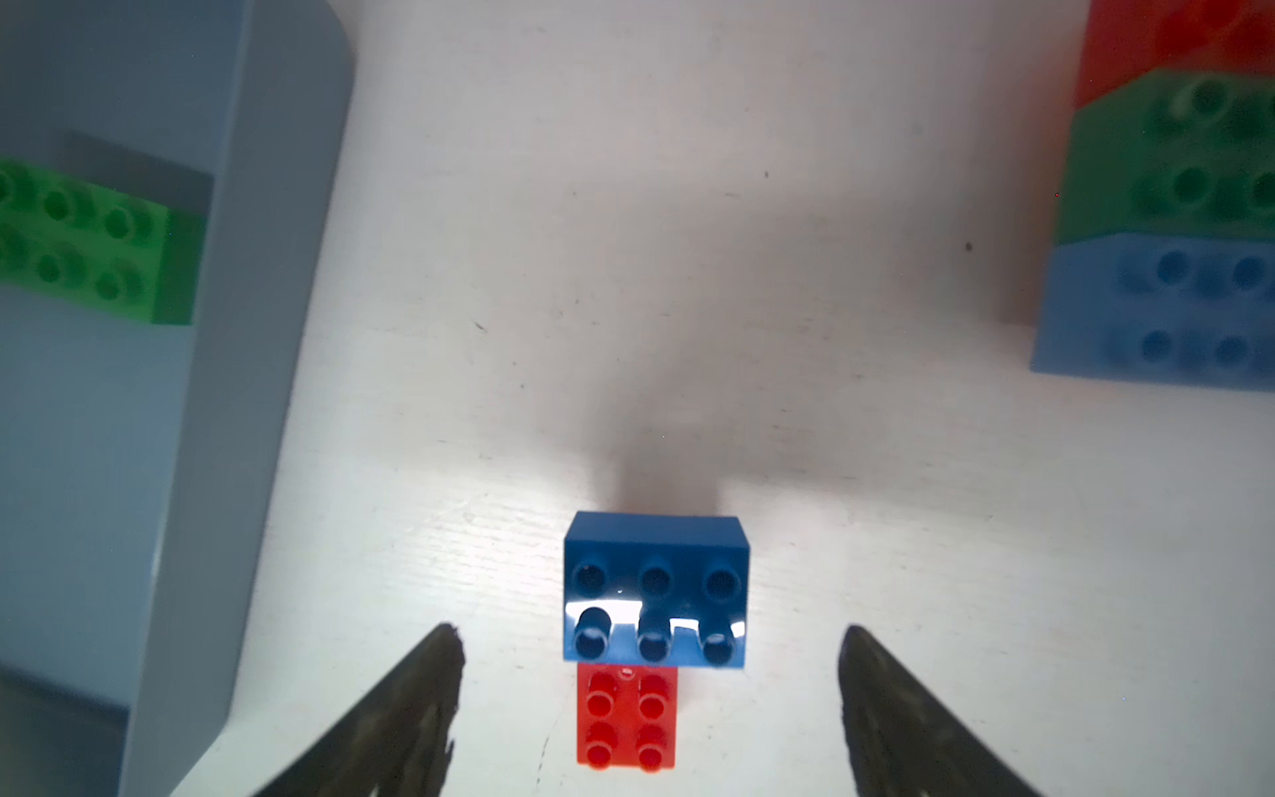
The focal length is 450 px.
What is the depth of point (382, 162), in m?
0.137
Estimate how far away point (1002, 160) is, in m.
0.133
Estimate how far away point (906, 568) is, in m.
0.150
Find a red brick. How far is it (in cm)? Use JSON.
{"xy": [626, 718], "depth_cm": 14.0}
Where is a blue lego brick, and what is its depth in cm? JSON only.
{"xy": [655, 593], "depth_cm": 11.1}
